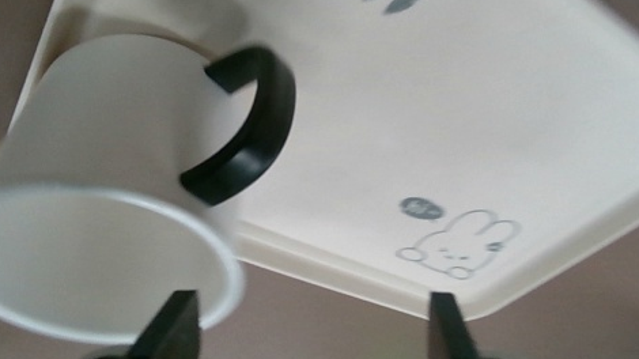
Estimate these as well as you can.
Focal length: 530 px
alignment offset from the gripper axis to the black loop handle @ (264, 127): left 14 millimetres, then up 64 millimetres
the black loop handle @ (264, 127) depth from viewpoint: 156 millimetres
